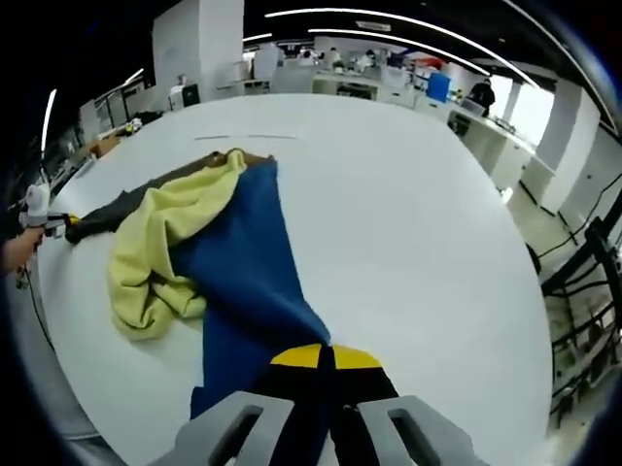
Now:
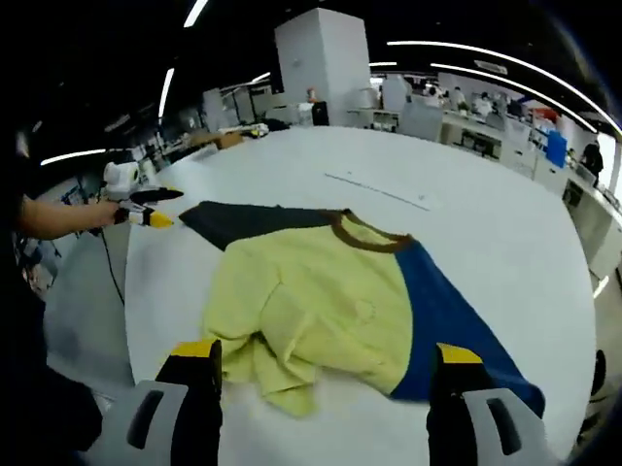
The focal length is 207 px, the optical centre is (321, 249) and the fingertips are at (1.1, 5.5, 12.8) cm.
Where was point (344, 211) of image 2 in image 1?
[213, 154]
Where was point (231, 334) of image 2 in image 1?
[137, 280]
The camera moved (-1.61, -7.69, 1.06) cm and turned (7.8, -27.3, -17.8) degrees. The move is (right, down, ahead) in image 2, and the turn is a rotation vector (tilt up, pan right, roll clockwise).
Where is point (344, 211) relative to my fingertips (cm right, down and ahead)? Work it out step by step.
Same point in image 1: (213, 154)
Lens distortion: too large to triangulate
Depth ~ 35.5 cm
Right of the camera ~ 4.0 cm
Down from the camera ~ -6.8 cm
Offset = (right, down, depth) - fingertips = (4.0, -6.8, 35.5) - (1.1, 5.5, 12.8) = (2.9, -12.3, 22.7) cm
Between the fingers? no
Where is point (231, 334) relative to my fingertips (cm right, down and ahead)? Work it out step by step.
Same point in image 1: (137, 280)
Lens distortion: too large to triangulate
Depth ~ 17.1 cm
Right of the camera ~ -8.5 cm
Down from the camera ~ 8.0 cm
Offset = (right, down, depth) - fingertips = (-8.5, 8.0, 17.1) - (1.1, 5.5, 12.8) = (-9.6, 2.5, 4.3) cm
Between the fingers? no
